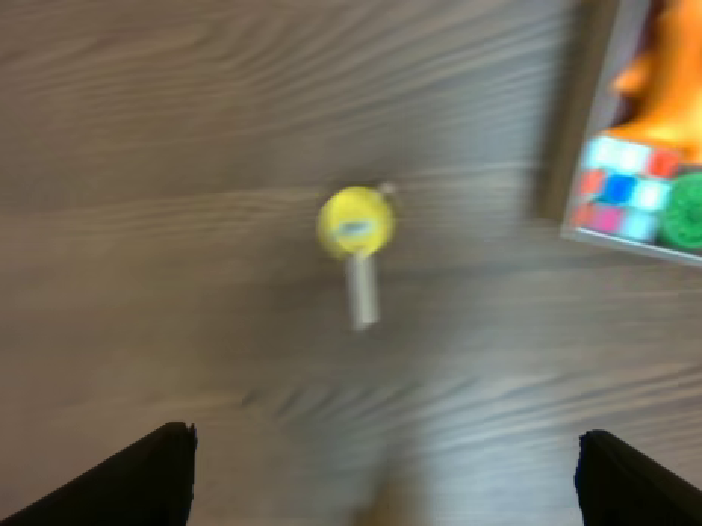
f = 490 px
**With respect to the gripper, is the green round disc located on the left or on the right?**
Right.

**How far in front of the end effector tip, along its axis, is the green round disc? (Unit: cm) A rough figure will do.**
Roughly 24 centimeters.

